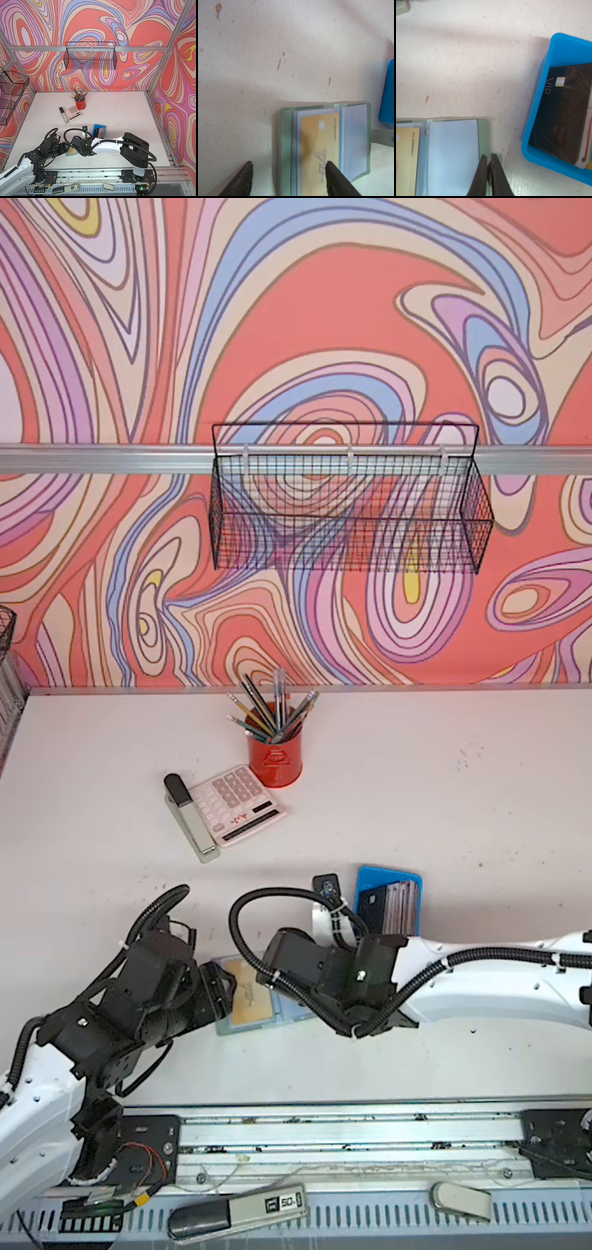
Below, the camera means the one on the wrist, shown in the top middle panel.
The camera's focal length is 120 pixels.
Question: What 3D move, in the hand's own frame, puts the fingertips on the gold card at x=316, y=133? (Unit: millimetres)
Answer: right by 29 millimetres / up by 9 millimetres / forward by 30 millimetres

